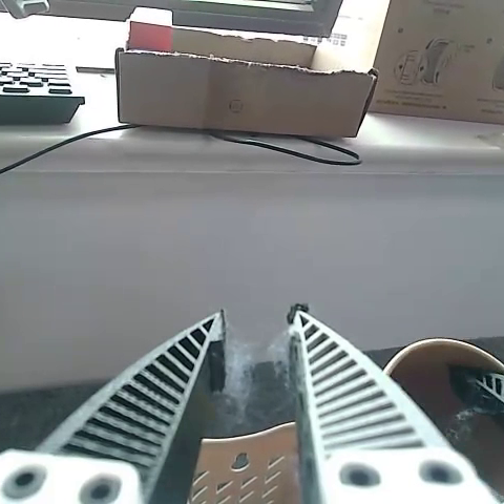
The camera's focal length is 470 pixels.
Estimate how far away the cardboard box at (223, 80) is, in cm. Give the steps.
Physical size ≈ 18.1 cm
Edge pixels: (117, 74), (372, 90)
Size in the image = √((372 - 117)² + (90 - 74)²) = 256 px
Distance from the camera = focal length · physical size / size in the image = 470 · 18.1 / 256 = 33.2 cm
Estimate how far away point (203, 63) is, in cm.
32.1
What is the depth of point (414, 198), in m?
0.460
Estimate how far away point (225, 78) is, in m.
0.329
